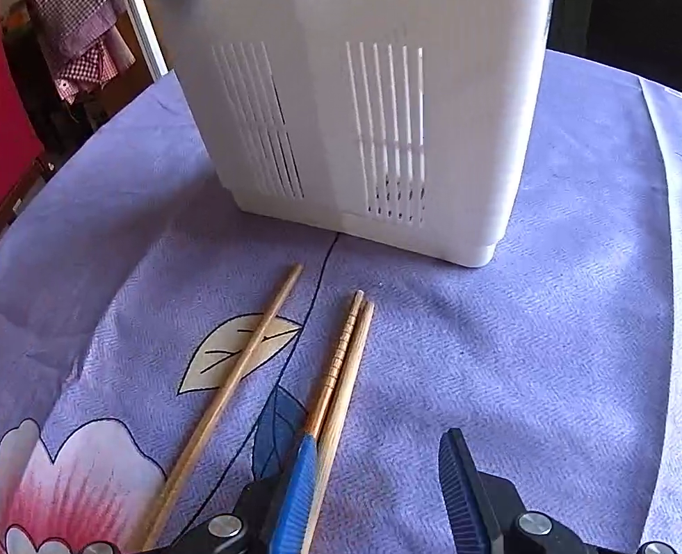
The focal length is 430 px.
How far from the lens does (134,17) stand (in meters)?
0.917

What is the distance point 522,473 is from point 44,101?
2662 mm

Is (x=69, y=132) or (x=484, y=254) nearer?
(x=484, y=254)

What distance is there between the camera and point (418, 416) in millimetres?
139

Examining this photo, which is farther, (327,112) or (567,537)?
(327,112)

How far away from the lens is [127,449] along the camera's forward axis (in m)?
0.146

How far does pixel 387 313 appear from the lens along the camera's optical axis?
0.168 meters

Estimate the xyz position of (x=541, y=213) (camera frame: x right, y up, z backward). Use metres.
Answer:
(0.097, 0.034, -0.194)

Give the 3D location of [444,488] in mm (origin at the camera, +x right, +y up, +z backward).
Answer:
(28, -57, -104)

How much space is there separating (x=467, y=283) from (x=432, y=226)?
1.11 inches

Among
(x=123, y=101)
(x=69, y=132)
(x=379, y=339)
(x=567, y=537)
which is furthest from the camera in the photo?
(x=69, y=132)

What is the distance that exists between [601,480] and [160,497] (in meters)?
0.157

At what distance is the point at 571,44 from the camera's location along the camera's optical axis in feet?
4.207

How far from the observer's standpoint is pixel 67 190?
280mm

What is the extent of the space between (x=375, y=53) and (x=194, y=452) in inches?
5.70

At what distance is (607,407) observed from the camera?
0.424 feet

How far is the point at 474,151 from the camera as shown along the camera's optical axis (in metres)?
0.129

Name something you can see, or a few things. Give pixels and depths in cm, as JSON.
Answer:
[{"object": "lone chopstick", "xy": [204, 428], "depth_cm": 14.3}, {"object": "purple flowered cloth", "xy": [619, 370], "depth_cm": 13.8}]
